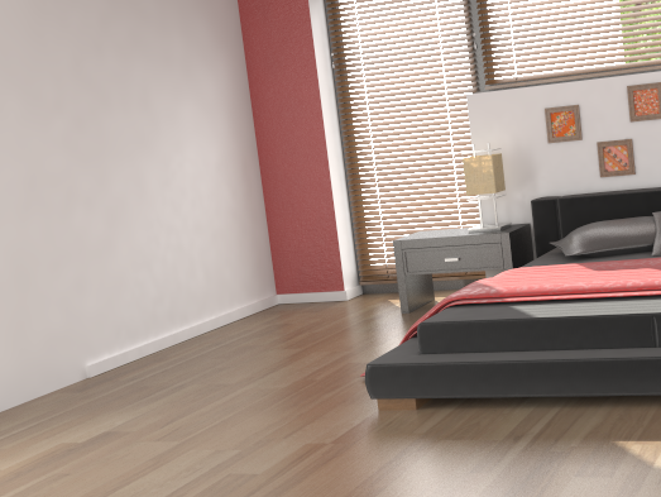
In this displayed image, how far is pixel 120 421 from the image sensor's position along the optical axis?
4719mm

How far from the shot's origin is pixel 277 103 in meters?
7.20

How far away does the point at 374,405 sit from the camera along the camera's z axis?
440 cm

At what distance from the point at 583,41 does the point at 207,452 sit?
3.59m

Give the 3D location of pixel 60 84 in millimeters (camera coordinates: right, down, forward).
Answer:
(-1322, -810, 5711)

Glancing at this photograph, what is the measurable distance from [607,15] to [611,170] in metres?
0.94

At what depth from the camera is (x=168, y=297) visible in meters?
6.38

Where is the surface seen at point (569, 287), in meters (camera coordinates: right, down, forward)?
(0.95, 0.16, 4.42)

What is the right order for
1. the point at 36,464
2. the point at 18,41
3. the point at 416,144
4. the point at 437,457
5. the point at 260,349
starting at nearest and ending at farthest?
the point at 437,457 < the point at 36,464 < the point at 18,41 < the point at 260,349 < the point at 416,144

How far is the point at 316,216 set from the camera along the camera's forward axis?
719 cm

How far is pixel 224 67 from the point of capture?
23.1 ft

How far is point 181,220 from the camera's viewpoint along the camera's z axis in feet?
21.4

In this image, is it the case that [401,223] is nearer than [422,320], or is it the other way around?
[422,320]

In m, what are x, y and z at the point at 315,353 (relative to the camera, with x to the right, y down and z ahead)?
(-0.07, 0.52, 5.60)

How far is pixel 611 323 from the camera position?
3977 millimetres

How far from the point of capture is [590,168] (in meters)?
6.23

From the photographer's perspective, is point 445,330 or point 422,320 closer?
point 445,330

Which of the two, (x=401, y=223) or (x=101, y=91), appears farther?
(x=401, y=223)

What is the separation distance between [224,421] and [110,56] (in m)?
2.44

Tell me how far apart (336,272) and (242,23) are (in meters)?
1.69

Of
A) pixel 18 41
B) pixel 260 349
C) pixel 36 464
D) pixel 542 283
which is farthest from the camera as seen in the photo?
pixel 260 349

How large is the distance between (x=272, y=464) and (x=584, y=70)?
3.60 meters

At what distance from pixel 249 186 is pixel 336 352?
195 cm
